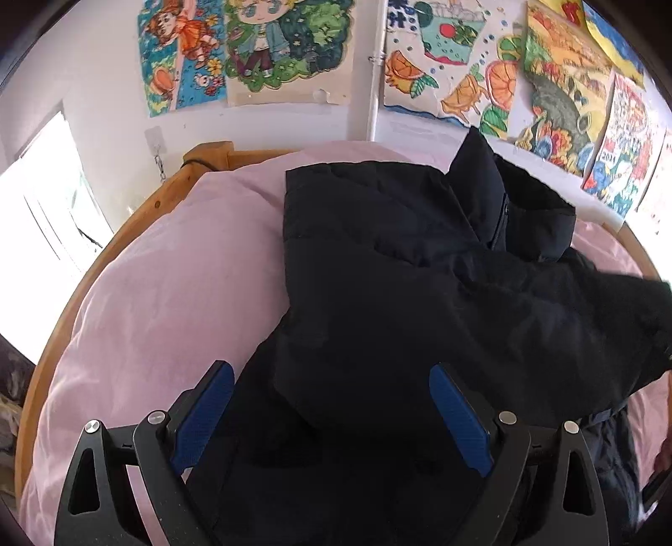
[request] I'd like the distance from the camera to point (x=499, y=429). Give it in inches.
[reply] 2.5 inches
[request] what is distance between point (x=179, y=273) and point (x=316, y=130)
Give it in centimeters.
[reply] 40.6 centimeters
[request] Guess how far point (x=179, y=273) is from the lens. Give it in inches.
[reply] 7.5 inches
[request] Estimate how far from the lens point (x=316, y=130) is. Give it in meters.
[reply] 0.444 meters
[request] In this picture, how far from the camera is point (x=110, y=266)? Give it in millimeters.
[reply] 177 millimeters
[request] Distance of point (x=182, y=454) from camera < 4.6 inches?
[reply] yes
